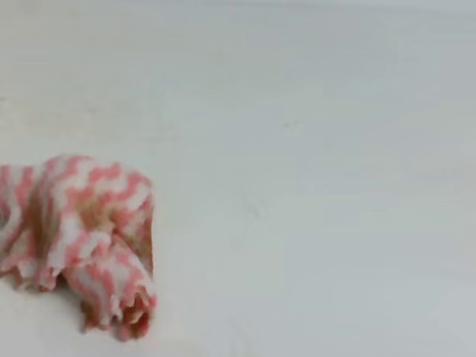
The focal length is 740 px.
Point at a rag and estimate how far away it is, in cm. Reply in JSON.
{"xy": [68, 236], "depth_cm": 35.2}
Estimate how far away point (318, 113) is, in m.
0.495
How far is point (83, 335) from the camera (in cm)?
34.3
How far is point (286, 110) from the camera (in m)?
0.497
